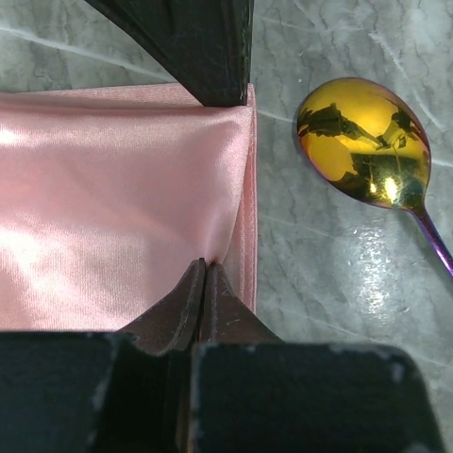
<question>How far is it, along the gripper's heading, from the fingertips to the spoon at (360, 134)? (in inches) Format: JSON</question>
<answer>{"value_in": 1.0}</answer>
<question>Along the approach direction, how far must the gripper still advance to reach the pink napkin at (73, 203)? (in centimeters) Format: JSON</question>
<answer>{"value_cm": 2.3}</answer>
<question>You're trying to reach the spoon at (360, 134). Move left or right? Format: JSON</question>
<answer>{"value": "right"}</answer>
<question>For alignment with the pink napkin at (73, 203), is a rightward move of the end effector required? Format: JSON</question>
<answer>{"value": false}</answer>
